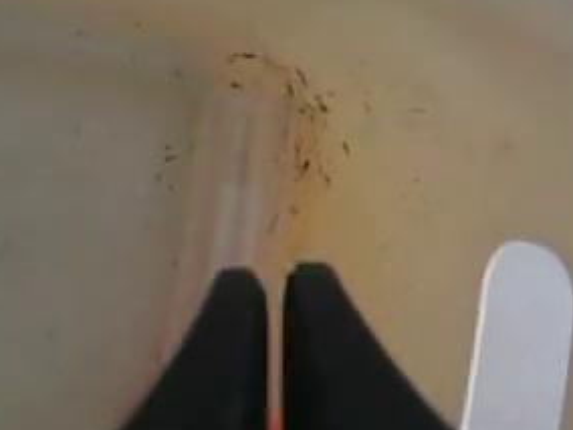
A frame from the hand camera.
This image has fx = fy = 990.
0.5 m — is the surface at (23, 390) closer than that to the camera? yep
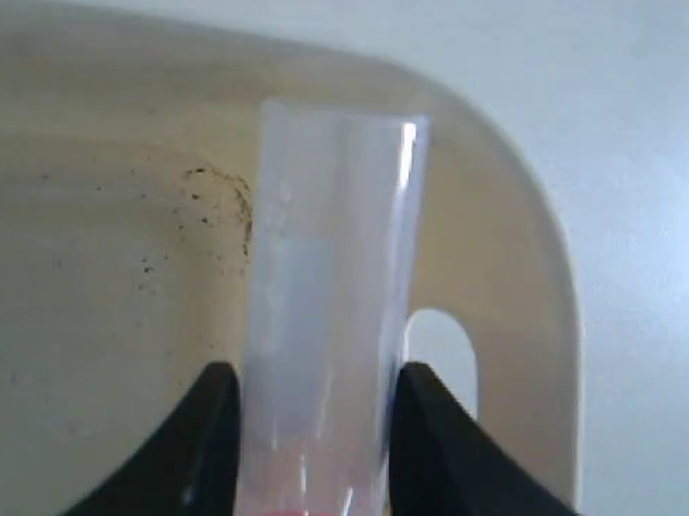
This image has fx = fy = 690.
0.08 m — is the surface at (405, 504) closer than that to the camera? nope
